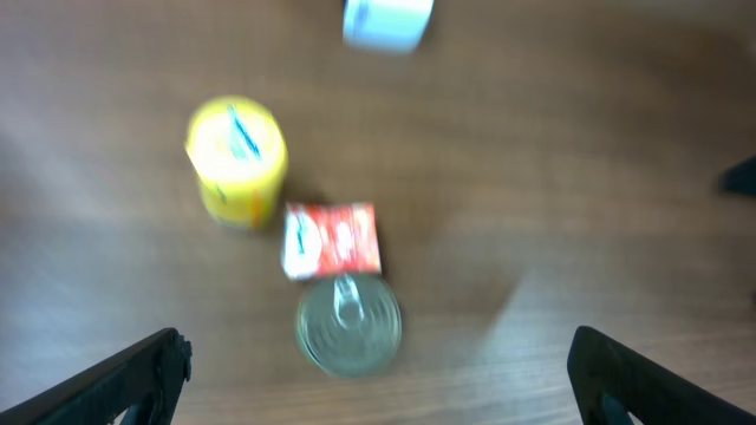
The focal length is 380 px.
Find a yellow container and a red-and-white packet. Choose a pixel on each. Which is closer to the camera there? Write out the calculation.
Yellow container: pixel (234, 142), depth ≈ 22.4 cm
Red-and-white packet: pixel (332, 237), depth ≈ 29.1 cm
Depths: 22.4 < 29.1
Closer: yellow container
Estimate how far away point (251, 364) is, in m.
0.274
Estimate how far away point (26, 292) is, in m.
0.246
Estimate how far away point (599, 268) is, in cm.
41.0
